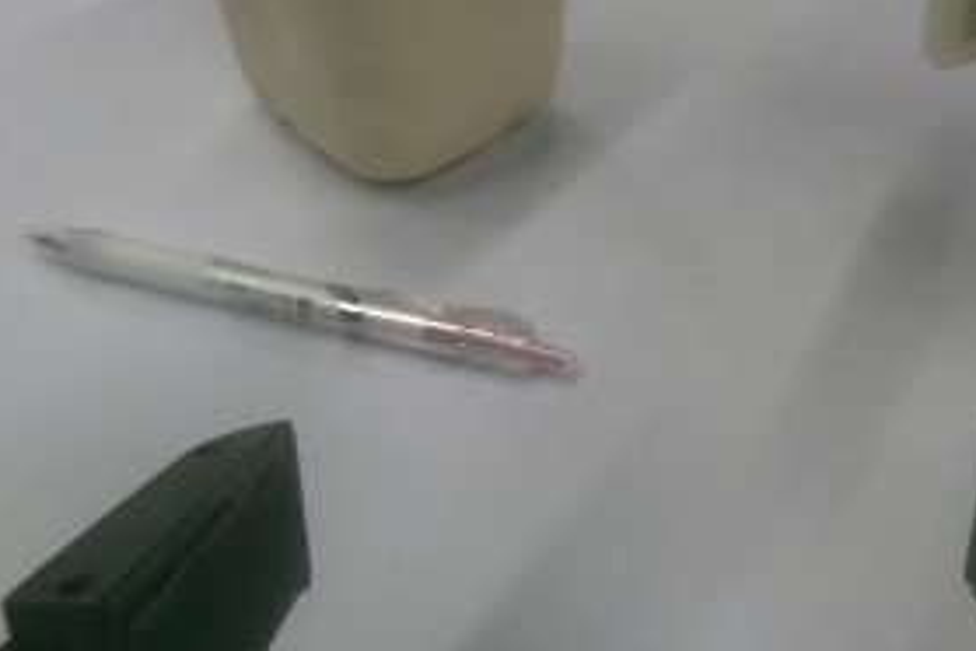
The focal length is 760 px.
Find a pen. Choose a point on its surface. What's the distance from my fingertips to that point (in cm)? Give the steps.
Where the fingertips would meet: pixel (628, 456), depth ≈ 11.4 cm
Pen: pixel (302, 302), depth ≈ 19.1 cm
Forward = object depth - fingertip depth = 19.1 - 11.4 = 7.7 cm
Right of the fingertips ≈ -7.5 cm
Down from the fingertips ≈ -3.4 cm
Straight-line distance = √(forward² + right² + down²) = √(7.7² + (-7.5)² + (-3.4)²) = 11.3 cm
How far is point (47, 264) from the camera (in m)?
0.202
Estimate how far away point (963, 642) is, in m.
0.162
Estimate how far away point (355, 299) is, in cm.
19.1
